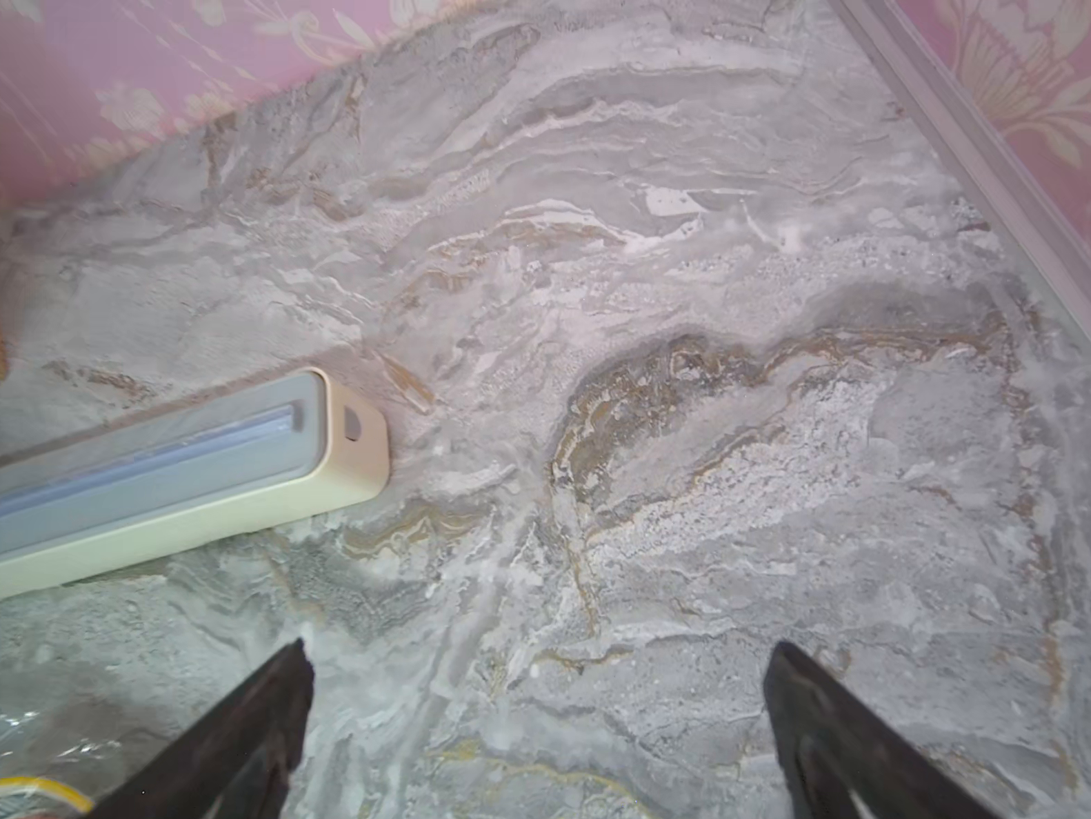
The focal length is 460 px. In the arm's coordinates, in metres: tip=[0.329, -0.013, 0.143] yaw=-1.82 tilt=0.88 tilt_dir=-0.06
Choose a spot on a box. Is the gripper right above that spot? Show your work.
Box: at (118, 487)
Spot straight below the gripper: (595, 642)
Error right in the image ≈ -0.225 m
Error up in the image ≈ 0.062 m
Image right, in the arm's axes = (cos(yaw), sin(yaw)) = (cos(-1.82), sin(-1.82)) = (-0.247, -0.969)
Image up, in the arm's axes = (-sin(yaw), cos(yaw)) = (0.969, -0.247)
Move = error right × image right + error up × image up = -0.225 × (-0.247, -0.969) + 0.062 × (0.969, -0.247) = (0.116, 0.203) m
New position = tip + move = (0.329, -0.013) + (0.116, 0.203) = (0.445, 0.190) m
Length of the move = √(0.116² + 0.203²) = 0.234 m
Lined up (within 0.02 m)? 0.234 ≥ 0.02, so no
